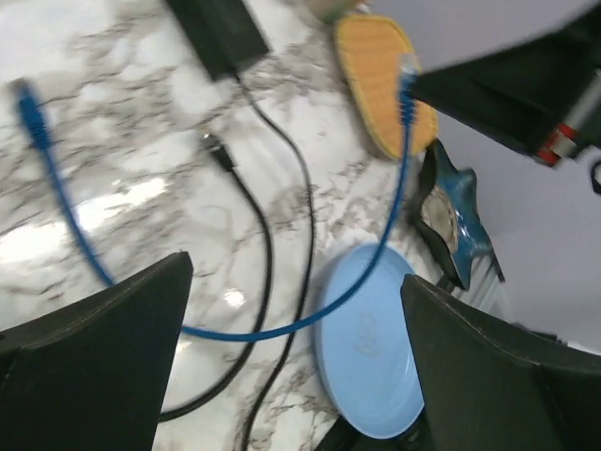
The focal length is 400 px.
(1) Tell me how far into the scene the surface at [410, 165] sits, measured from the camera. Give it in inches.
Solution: 23 inches
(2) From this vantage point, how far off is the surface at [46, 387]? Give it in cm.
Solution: 7 centimeters
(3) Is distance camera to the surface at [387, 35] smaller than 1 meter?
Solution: yep
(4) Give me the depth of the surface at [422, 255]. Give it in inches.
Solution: 22 inches
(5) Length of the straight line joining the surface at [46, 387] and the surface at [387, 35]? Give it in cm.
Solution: 61 centimeters
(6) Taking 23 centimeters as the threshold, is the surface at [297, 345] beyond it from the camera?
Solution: yep
